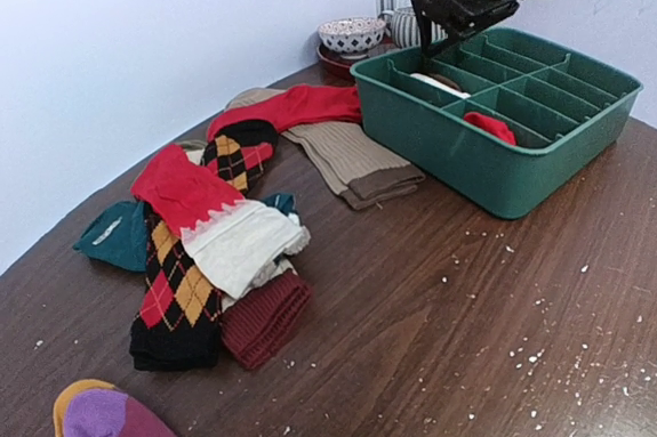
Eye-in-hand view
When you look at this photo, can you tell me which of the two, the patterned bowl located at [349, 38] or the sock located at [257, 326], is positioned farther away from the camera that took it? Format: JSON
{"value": "patterned bowl"}
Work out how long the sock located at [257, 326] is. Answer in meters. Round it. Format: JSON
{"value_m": 0.07}
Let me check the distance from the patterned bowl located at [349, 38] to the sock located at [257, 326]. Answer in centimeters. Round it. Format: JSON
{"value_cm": 49}
